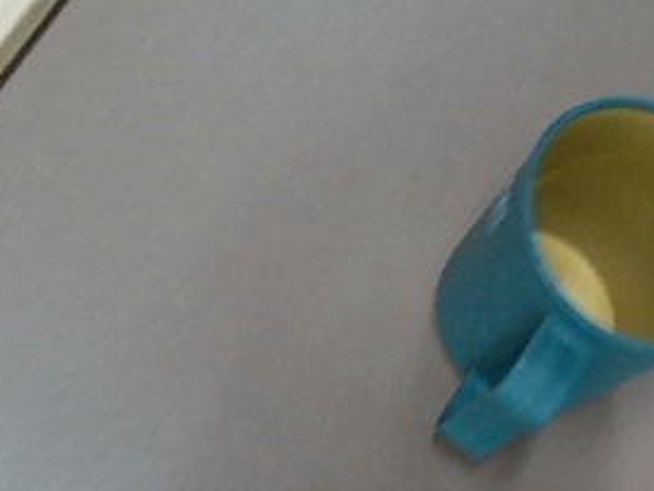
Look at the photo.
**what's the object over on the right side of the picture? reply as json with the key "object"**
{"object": "mug"}

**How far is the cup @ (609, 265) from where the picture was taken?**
About 0.34 metres from the camera.

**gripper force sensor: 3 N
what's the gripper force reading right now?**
the gripper force sensor reads 3 N.

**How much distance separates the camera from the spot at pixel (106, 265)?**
Looks like 0.33 metres.

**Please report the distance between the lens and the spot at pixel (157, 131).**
The camera is 0.35 metres from the spot at pixel (157, 131).

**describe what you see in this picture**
a teal mug with a yellow inside sits on a plain grey surface, partly cut off by the right edge, with a bit of something cream-coloured in the top left corner.

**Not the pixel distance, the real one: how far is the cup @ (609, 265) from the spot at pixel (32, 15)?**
Looks like 0.23 metres.

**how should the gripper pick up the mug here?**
grip it gently by the handle or the rim and keep it upright so it doesn't tip over.

